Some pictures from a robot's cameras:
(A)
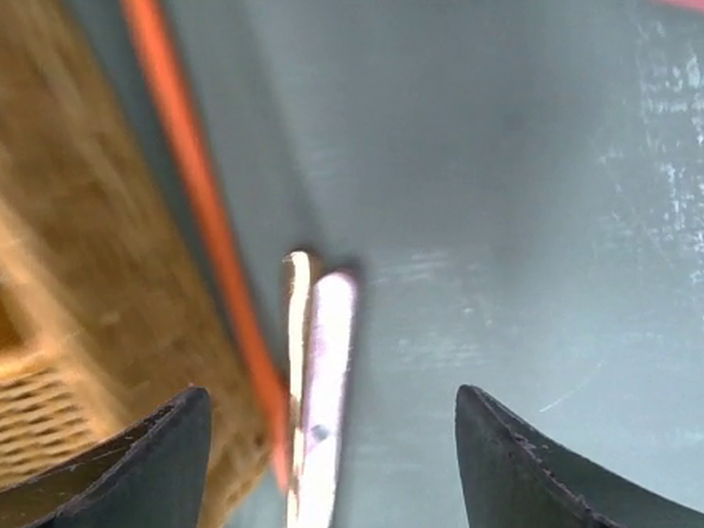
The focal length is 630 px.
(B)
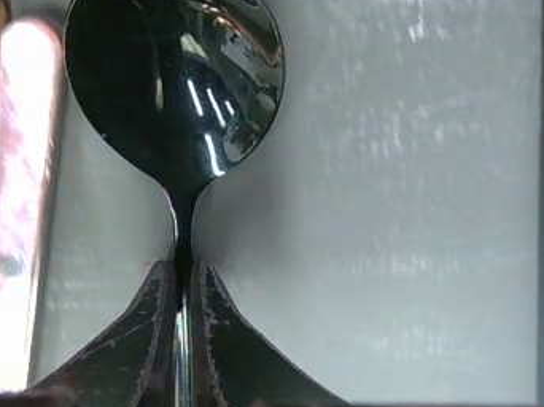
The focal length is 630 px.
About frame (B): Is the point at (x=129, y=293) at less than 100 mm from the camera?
no
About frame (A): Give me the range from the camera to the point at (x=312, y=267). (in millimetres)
190 mm
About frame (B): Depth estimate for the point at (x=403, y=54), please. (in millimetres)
122 mm
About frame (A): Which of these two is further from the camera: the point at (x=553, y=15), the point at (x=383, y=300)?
the point at (x=383, y=300)
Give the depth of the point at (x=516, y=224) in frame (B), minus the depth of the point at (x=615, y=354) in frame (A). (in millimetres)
-31 mm
